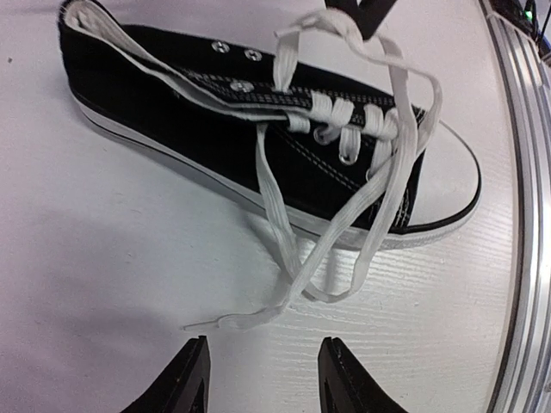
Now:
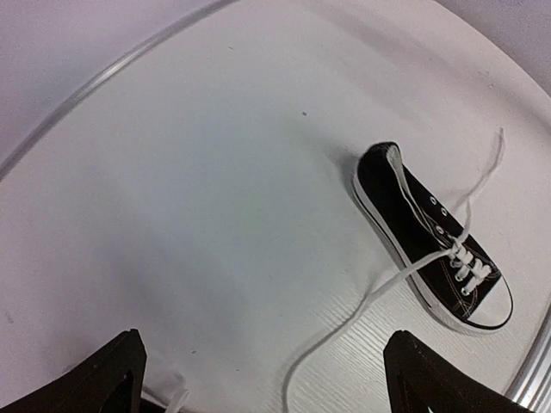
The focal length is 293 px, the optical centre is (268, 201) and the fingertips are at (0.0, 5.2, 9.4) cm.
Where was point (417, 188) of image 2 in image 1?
[175, 43]
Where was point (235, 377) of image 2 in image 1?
out of view
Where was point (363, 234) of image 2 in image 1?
[131, 170]
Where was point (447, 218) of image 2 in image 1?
[263, 62]
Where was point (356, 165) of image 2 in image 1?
[67, 78]
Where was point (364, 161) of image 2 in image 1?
[67, 62]
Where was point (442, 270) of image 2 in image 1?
[306, 161]
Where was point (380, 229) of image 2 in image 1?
[149, 149]
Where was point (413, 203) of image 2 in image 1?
[165, 69]
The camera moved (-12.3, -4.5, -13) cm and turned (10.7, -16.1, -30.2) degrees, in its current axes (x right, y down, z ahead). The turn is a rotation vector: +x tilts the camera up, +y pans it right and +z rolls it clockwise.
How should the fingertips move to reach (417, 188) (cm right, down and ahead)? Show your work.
In image 1: (175, 43)
Lens distortion: too large to triangulate
Depth ≈ 27.7 cm
Right of the camera ≈ 15.5 cm
Down from the camera ≈ -1.3 cm
Offset = (right, down, depth) - fingertips = (15.5, -1.3, 27.7) - (0.0, 5.2, 9.4) = (15.5, -6.5, 18.3) cm
Would closing now pinch that exact spot? no
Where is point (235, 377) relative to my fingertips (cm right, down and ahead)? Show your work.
In image 1: out of view, so can't triangulate
Depth ≈ 24.8 cm
Right of the camera ≈ -3.2 cm
Down from the camera ≈ 17.1 cm
Offset = (right, down, depth) - fingertips = (-3.2, 17.1, 24.8) - (0.0, 5.2, 9.4) = (-3.2, 11.9, 15.4) cm
Would closing now pinch that exact spot? no
